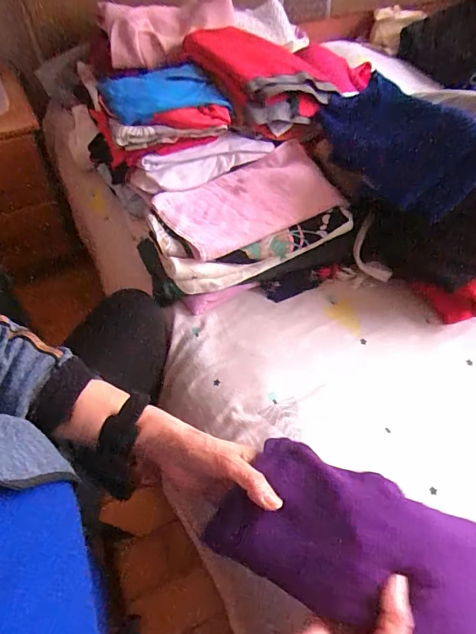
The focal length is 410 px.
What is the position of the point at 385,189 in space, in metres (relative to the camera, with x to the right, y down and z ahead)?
(0.250, -0.216, 0.698)

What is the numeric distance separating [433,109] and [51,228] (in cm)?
90.3

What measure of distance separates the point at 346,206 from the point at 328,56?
427 mm

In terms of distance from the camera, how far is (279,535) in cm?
36.4

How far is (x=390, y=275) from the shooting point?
28.09 inches

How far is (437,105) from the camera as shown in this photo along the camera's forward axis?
0.679m

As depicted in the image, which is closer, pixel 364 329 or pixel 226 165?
pixel 364 329

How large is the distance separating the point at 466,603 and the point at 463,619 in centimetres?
1.3

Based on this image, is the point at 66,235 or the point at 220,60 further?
the point at 66,235

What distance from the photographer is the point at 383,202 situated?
699 mm

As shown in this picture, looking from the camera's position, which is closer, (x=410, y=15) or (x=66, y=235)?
(x=66, y=235)

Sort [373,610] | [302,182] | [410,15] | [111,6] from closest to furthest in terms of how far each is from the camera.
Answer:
[373,610] → [302,182] → [111,6] → [410,15]

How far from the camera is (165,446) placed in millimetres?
402

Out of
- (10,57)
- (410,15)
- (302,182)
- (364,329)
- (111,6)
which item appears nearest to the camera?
(364,329)

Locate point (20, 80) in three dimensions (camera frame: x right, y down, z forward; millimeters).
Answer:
(-556, -605, 1055)

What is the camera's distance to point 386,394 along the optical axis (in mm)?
597

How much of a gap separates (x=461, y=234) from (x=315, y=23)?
4.116ft

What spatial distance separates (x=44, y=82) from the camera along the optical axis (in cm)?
104.1

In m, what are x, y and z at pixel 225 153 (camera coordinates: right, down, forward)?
(-0.022, -0.291, 0.733)

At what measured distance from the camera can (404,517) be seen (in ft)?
1.170

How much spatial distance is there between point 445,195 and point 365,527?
526 millimetres

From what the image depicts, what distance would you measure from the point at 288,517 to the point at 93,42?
106.7 centimetres

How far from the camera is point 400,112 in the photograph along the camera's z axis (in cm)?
71.6
